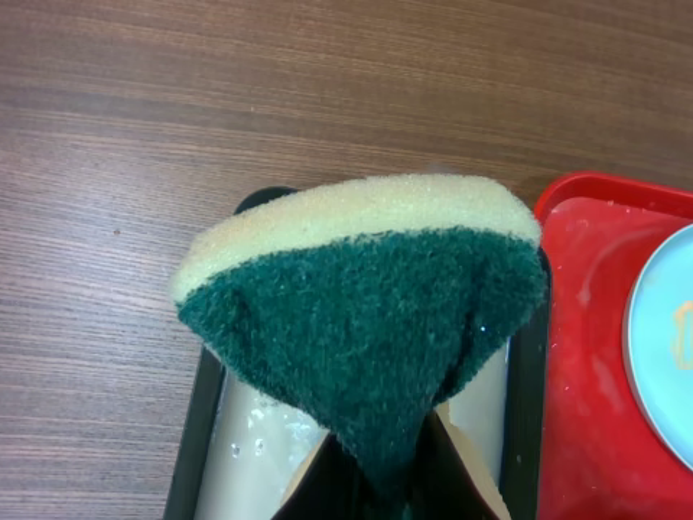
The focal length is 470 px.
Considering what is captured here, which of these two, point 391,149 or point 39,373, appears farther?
point 391,149

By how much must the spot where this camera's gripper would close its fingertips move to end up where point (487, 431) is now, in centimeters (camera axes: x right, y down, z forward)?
(7.9, 7.1, 18.5)

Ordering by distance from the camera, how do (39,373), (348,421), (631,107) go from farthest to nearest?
(631,107) → (39,373) → (348,421)

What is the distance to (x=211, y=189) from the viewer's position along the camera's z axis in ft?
1.020

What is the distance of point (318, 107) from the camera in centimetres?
33.0

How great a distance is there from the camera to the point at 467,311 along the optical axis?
0.062 metres

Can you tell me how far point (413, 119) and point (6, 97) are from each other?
0.265m

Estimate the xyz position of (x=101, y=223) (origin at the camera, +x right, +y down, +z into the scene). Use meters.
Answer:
(-0.149, -0.023, 0.302)

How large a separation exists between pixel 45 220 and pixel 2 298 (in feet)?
0.166

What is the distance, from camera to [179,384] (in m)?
0.281

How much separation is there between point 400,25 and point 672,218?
248mm

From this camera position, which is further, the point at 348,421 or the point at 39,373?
the point at 39,373

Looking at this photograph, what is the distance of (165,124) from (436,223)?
1.006ft

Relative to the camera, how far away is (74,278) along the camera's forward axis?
0.961 feet

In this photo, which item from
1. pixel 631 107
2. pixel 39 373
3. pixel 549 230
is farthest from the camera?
pixel 631 107

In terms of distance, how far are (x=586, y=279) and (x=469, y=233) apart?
29.4cm

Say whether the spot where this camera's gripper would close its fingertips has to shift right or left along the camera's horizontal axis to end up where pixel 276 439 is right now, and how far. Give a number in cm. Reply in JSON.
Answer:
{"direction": "left", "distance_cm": 4.8}

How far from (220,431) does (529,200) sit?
0.250 m

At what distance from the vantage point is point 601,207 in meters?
0.321

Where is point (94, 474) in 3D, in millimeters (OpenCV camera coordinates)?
(-137, 118, 269)

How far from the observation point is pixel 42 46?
32.8cm

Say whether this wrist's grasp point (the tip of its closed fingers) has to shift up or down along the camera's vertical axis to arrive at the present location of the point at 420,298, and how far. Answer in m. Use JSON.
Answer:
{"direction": "up", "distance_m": 0.029}

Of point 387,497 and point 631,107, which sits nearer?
point 387,497

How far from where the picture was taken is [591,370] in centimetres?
29.3

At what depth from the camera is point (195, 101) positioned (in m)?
0.325

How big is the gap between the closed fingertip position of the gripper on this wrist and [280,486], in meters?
0.202

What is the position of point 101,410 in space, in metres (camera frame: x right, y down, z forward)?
(-0.137, 0.085, 0.276)
